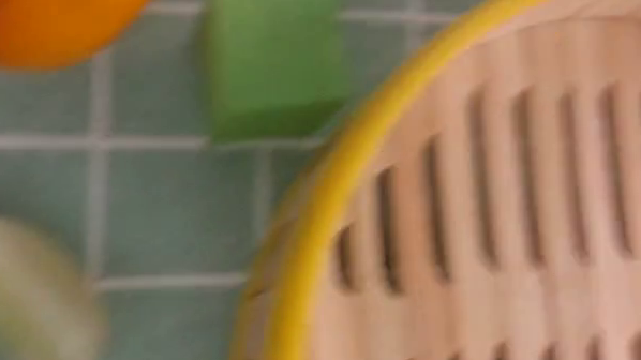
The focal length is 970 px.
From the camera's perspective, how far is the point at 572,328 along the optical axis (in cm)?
26.0

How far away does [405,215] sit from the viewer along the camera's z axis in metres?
0.25

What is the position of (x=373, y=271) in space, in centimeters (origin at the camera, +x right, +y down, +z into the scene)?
(1.4, 2.4, 25.1)

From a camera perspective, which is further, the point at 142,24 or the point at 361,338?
the point at 142,24

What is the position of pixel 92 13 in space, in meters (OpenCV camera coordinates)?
(-0.055, -0.040, 0.239)

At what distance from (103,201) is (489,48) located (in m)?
0.12

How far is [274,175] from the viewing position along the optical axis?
11.27 inches

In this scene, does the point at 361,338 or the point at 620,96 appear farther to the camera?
the point at 620,96

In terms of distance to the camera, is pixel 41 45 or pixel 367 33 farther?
pixel 367 33

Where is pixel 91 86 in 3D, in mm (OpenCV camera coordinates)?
(-65, -27, 279)

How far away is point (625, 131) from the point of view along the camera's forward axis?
27.8cm

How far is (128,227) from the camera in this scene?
0.27 meters

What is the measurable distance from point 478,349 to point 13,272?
0.12 metres

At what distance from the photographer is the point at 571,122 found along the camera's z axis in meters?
0.28

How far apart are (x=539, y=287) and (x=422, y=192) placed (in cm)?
4.1

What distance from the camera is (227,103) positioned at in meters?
0.25

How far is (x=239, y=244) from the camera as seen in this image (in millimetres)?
281

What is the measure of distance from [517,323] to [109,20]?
13.1 cm

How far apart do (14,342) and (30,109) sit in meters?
0.07

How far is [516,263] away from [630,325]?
0.04 metres

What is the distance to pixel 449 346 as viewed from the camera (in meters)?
0.25
